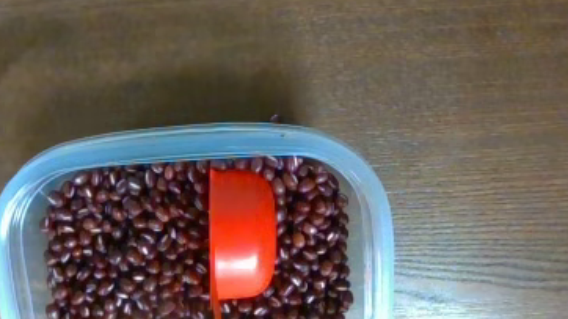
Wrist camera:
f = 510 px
What's the difference between how far the surface at (554,68) is and how far the surface at (339,245) is from the camera (mm)? Roughly is fine.
50
What's the depth to the surface at (101,58) (mm)? Roughly is fine.
257
How much distance lies between the surface at (313,286) and the surface at (554,68), point to point (mm)? Roughly is fine.
174
Quick sanity check: the surface at (284,159) more than 140 mm out from the camera?
Yes
Does the surface at (156,159) or the surface at (313,286) sit farther from the camera?
surface at (313,286)
What's the depth to the surface at (13,230) (mm)? Roughly is fine.
193
